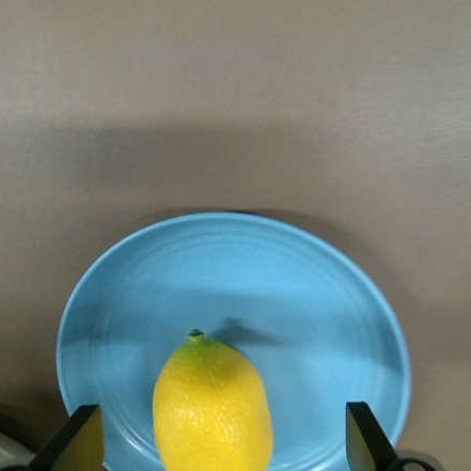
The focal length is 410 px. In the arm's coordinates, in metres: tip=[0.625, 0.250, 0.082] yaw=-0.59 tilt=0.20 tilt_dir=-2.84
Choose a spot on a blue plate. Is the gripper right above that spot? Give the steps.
Blue plate: pixel (246, 278)
Going straight down, the gripper lands at: (249, 325)
Gap right in the picture ≈ -0.001 m
Gap up in the picture ≈ 0.029 m
Picture right, in the arm's axes = (cos(yaw), sin(yaw)) = (cos(-0.59), sin(-0.59)) = (0.831, -0.556)
Picture up, in the arm's axes = (-sin(yaw), cos(yaw)) = (0.556, 0.831)
Move = gap right × picture right + gap up × picture up = -0.001 × (0.831, -0.556) + 0.029 × (0.556, 0.831) = (0.015, 0.025) m
Goal = tip + move = (0.625, 0.250) + (0.015, 0.025) = (0.640, 0.275) m
Distance to move = √(0.015² + 0.025²) = 0.029 m
Lined up (within 0.02 m)? 0.029 ≥ 0.02, so no
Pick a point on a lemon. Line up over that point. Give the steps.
Lemon: pixel (210, 408)
Going straight down, the gripper lands at: (249, 325)
Gap right in the picture ≈ -0.012 m
Gap up in the picture ≈ -0.020 m
Picture right, in the arm's axes = (cos(yaw), sin(yaw)) = (cos(-0.59), sin(-0.59)) = (0.831, -0.556)
Picture up, in the arm's axes = (-sin(yaw), cos(yaw)) = (0.556, 0.831)
Move = gap right × picture right + gap up × picture up = -0.012 × (0.831, -0.556) + (-0.020) × (0.556, 0.831) = (-0.021, -0.010) m
Goal = tip + move = (0.625, 0.250) + (-0.021, -0.010) = (0.604, 0.240) m
Distance to move = √((-0.021)² + (-0.010)²) = 0.023 m
Lined up before moving (within 0.02 m)? 0.023 ≥ 0.02, so no
